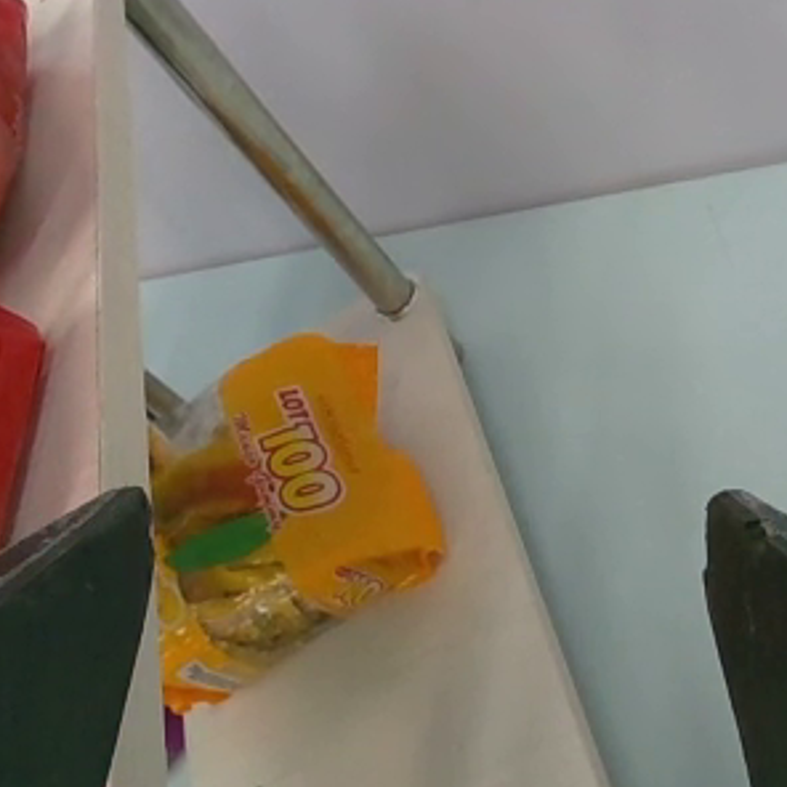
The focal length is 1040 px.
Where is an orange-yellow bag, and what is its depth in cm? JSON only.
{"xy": [293, 517], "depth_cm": 48.6}
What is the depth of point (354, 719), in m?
0.50
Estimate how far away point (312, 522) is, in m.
0.48
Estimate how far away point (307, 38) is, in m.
0.62
